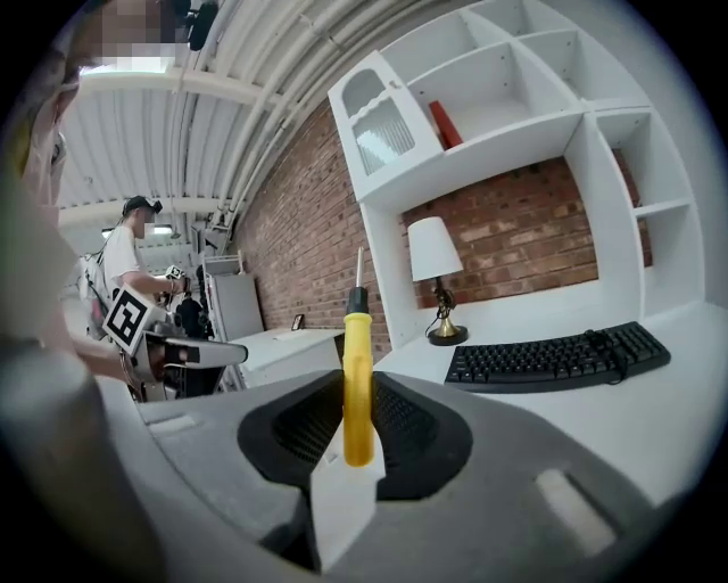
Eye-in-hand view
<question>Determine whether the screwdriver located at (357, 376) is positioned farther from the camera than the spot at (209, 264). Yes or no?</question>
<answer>no</answer>
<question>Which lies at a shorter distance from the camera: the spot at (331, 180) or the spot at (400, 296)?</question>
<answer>the spot at (400, 296)</answer>
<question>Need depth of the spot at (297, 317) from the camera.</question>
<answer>around 1467 mm</answer>
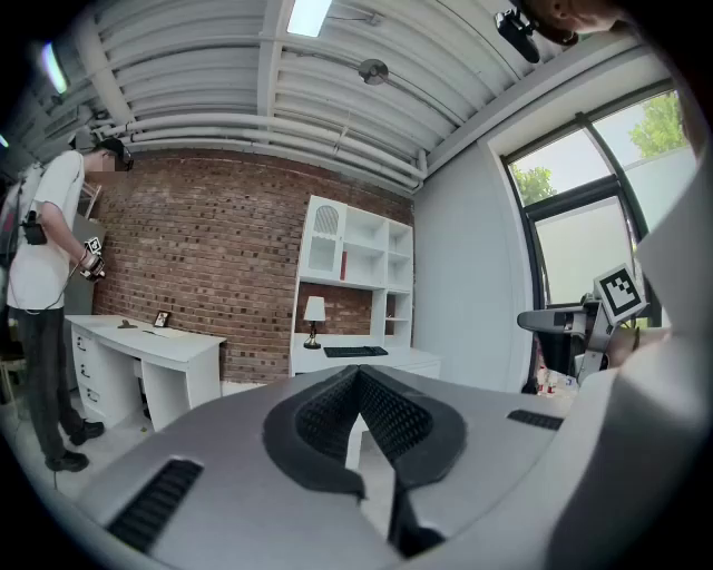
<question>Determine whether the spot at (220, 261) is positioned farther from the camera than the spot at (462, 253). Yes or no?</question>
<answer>no</answer>
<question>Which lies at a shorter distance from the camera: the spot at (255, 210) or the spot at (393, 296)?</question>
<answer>the spot at (255, 210)</answer>
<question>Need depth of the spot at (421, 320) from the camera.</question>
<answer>around 1752 mm</answer>
